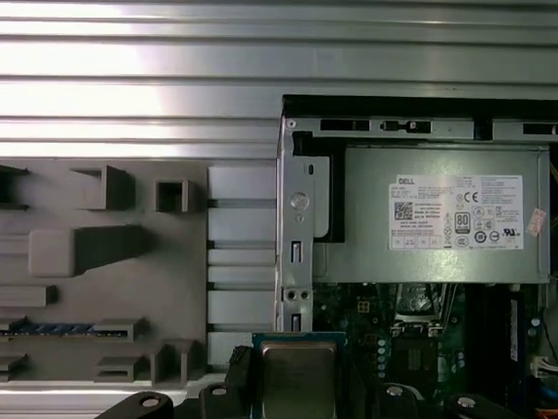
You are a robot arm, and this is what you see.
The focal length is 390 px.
Guess how far the point at 382,370 is from the lens.
Answer:
~0.358 meters
Distance, the point at 532,333 to the point at 482,64?
Answer:
~0.263 meters
distance from camera to the point at 192,95?
Answer:
~0.379 meters
If you measured straight from the point at 192,95 to the point at 538,111 with a ruler, what would you get?
Answer:
~0.288 meters
How much distance separates the camera from the point at 532,333?
Answer:
~0.354 meters
Give the 3D distance separating the point at 382,370 and the point at 516,116.
Answer:
~0.250 meters
